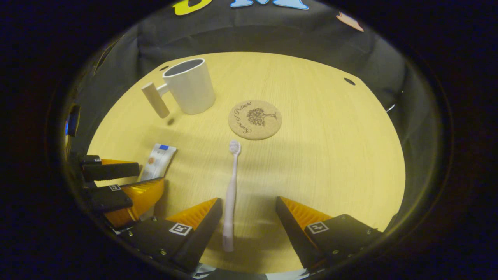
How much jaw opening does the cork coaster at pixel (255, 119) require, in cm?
About 9.3 cm across.
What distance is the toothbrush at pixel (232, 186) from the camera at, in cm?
Maybe 16.4 cm.
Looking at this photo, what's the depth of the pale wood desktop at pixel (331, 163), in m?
I'd estimate 0.170 m.
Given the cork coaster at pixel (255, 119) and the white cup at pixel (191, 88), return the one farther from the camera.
Probably the cork coaster.
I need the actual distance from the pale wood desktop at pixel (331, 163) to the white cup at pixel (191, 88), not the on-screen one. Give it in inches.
They're about 10.2 in apart.
